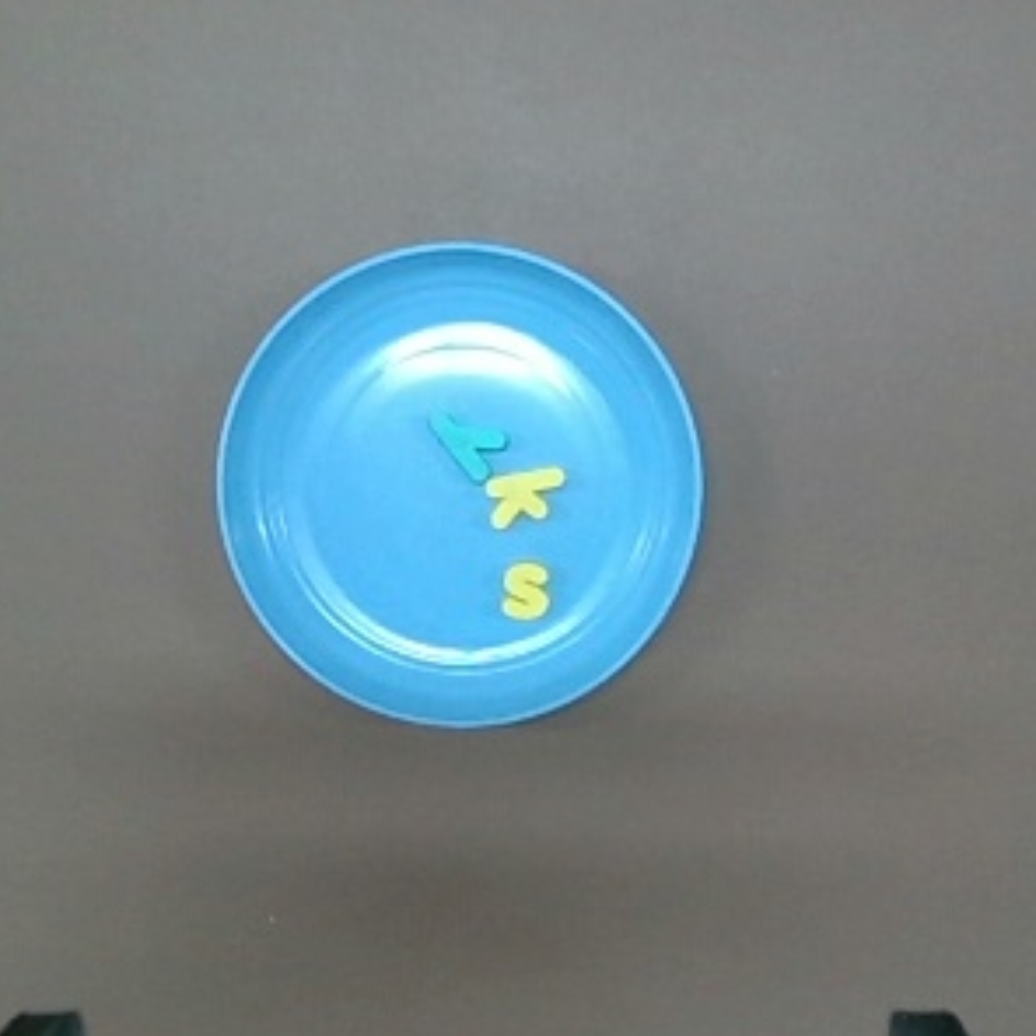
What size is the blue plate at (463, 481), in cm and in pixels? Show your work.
Actual size ≈ 19.7 cm
Opposite edges: (218, 486), (701, 486)
Size in pixels = 701 - 218 = 483 px
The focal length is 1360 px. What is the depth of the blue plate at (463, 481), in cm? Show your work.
Depth = focal length · actual size / size in pixels = 1360 · 19.7 / 483 = 55.5 cm
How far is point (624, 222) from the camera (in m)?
0.569
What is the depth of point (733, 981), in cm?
60.2
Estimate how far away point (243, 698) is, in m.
0.583
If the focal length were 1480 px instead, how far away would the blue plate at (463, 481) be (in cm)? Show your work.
Depth = focal length · actual size / size in pixels = 1480 · 19.7 / 483 = 60.4 cm
